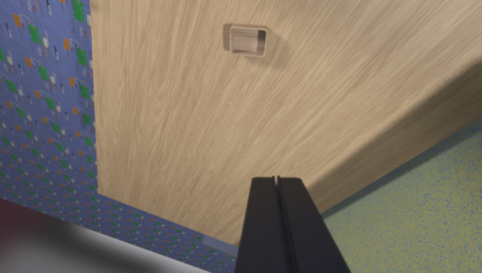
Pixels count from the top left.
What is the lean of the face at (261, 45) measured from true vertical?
90°.

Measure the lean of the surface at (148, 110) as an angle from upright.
90°.

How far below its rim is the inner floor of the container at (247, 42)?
2.1 cm.

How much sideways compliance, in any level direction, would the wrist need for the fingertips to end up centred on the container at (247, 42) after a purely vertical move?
8.4 cm.

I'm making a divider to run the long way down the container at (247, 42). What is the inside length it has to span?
6.0 cm.

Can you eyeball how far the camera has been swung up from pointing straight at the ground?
42°.

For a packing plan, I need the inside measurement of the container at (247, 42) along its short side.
4.3 cm.

